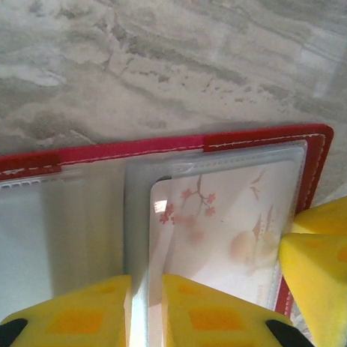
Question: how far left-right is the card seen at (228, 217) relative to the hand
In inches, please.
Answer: right by 1.0in

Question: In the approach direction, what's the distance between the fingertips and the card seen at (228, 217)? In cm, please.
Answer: 1.2cm

